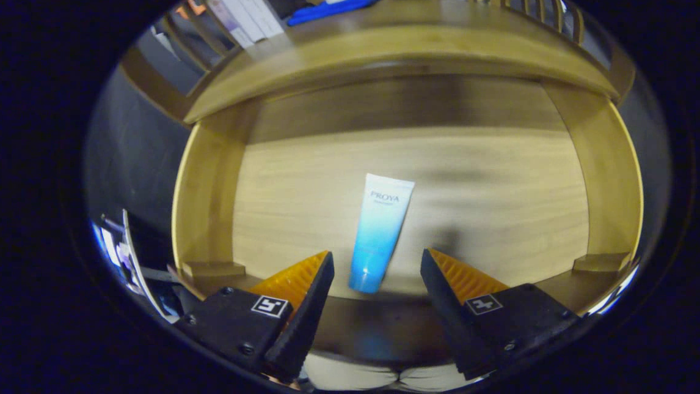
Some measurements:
Q1. Could you tell me whether the white-to-blue squeeze tube would fit into a gap 2 centimeters wide? (Y/N)
A1. N

Q2. depth check: the white-to-blue squeeze tube vs the wooden desk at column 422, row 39, which is farther
A2. the white-to-blue squeeze tube

Q3. Quick check: how far is the white-to-blue squeeze tube at column 379, row 235 from the wooden desk?
A3. 21.1 centimeters

